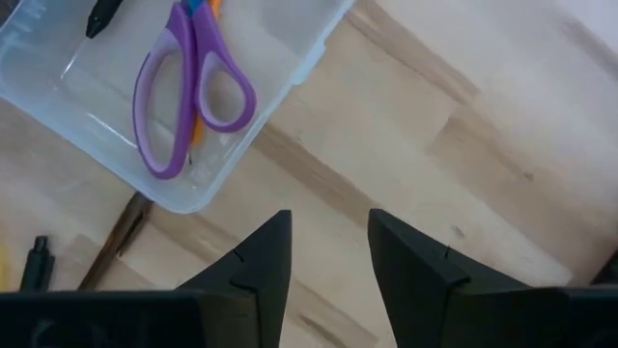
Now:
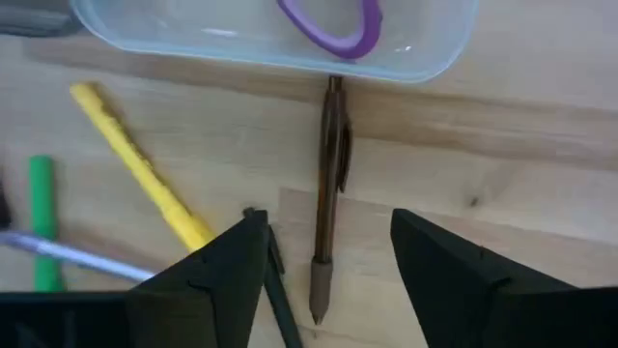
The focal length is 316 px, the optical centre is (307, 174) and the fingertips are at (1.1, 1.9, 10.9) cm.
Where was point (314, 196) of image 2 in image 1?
[98, 249]
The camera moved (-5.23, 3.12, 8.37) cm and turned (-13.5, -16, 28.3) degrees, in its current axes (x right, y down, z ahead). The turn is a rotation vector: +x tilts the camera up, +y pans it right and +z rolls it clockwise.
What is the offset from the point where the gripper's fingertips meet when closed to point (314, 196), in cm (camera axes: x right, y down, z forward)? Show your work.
Match in image 1: (98, 249)
Lens distortion: small
Corrected for the turn = (98, 249) rotated by (13.5, 16, -28.3) degrees = (244, 228)
Disparity in x = 244 - 314 = -70 px
Pixels from centre = 244 - 307 = -63 px
Depth = (focal length × move right - pixels from centre × move ahead) / disparity = (316 × (-5.23) - (-63) × 8.37) / (-70) = (-1652.68 - (-527.31)) / (-70) = -1125.37 / (-70) = 16.1 cm
Right of the camera = (x - centre x) × depth / focal length = (314 - 307) × 16.1 / 316 = 0.4 cm
Down from the camera = (y - centre y) × depth / focal length = (196 - 174) × 16.1 / 316 = 1.1 cm
From the fingertips = (right, down, depth) - fingertips = (0.4, 1.1, 16.1) - (1.1, 1.9, 10.9) = (-0.7, -0.8, 5.2) cm
Is that point where the fingertips would close? no
